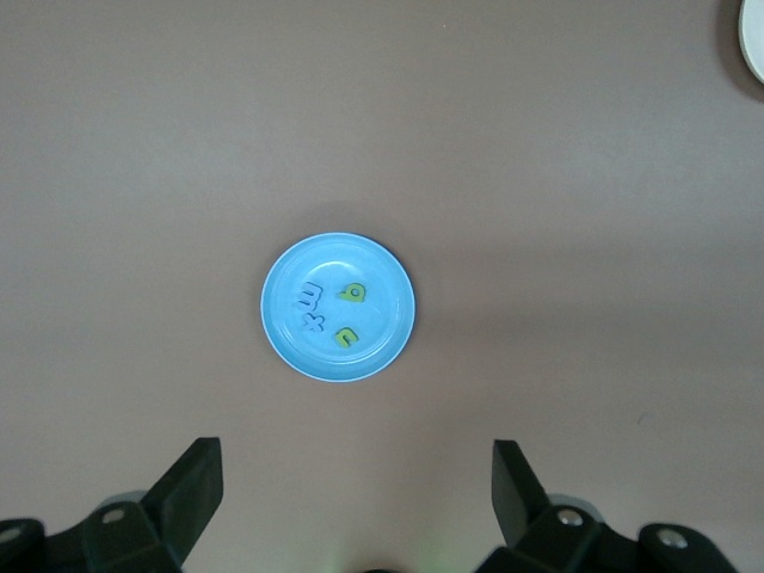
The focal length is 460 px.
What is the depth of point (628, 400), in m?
0.661
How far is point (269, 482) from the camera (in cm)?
67.4
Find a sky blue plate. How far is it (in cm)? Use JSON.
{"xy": [338, 309], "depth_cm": 62.2}
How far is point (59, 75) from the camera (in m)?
0.563
